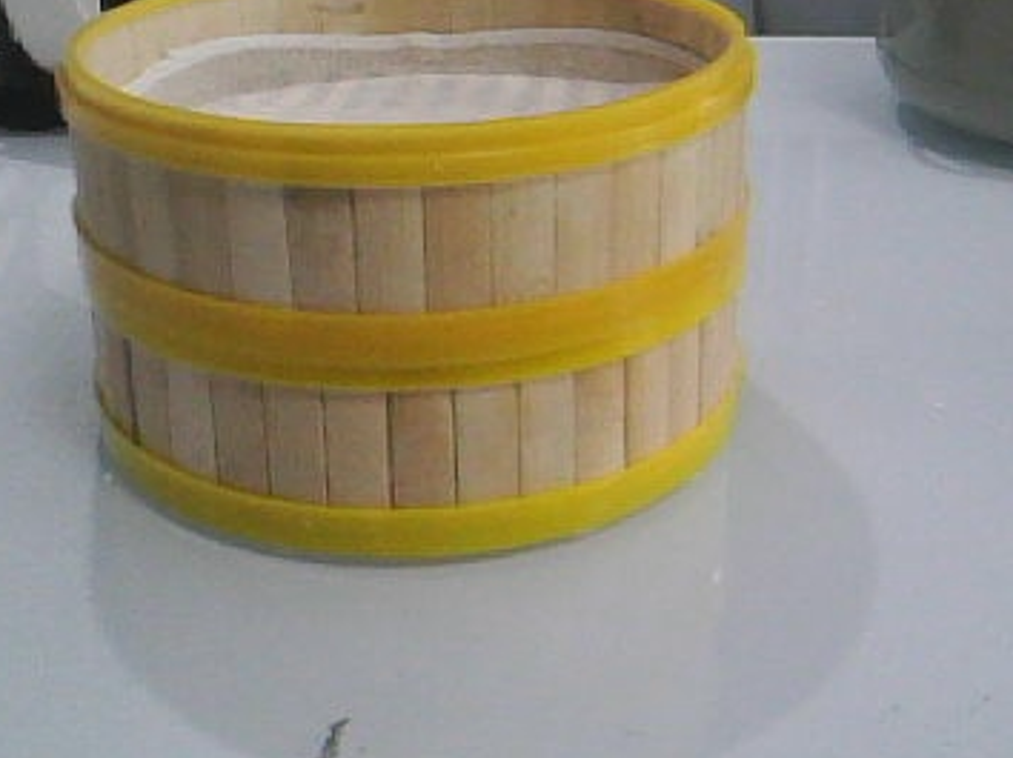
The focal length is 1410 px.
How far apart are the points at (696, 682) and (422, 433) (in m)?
0.098
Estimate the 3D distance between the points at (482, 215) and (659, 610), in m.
0.119
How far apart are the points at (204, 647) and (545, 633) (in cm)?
9.0
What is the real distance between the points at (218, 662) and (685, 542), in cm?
13.8
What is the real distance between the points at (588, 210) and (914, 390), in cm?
18.4
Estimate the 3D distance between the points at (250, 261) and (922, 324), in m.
0.290
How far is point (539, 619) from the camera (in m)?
0.383
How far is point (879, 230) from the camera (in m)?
0.638
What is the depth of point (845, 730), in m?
0.341
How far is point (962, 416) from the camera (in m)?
0.484
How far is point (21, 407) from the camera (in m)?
0.494
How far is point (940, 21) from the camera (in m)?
0.704
